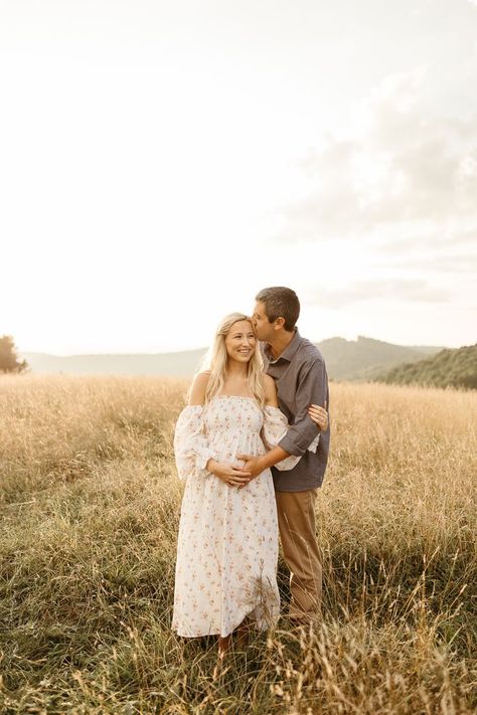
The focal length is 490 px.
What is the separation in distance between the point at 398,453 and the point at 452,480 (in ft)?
3.79

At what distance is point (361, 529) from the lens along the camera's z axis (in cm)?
402

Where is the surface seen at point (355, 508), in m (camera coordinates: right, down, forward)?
(1.01, 1.30, 4.27)

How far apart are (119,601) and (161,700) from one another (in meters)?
1.10

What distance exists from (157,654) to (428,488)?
9.36 ft

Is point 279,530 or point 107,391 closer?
point 279,530

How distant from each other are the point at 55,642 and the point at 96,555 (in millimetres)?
774

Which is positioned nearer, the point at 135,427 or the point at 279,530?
the point at 279,530

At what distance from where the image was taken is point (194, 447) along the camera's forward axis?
2.86 meters

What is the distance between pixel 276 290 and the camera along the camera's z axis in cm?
299

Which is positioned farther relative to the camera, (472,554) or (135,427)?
(135,427)

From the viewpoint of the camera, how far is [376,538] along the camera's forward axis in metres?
3.90

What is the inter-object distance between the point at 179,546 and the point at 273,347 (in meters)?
1.33

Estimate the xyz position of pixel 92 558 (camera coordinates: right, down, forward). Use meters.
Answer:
(-1.18, 1.62, 3.98)

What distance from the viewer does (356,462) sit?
6.02m

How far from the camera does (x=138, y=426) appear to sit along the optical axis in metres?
7.72

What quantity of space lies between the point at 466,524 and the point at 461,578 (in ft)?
2.37

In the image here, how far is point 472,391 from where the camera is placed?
1353cm

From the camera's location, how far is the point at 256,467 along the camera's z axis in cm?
283

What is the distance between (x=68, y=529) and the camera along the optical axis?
4.39 m

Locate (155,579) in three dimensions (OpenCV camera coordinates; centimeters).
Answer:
(-63, 170, 378)

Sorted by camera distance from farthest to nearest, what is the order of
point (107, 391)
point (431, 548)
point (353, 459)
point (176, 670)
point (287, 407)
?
point (107, 391) > point (353, 459) > point (431, 548) > point (287, 407) > point (176, 670)

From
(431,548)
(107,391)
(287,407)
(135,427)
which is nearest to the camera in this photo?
(287,407)
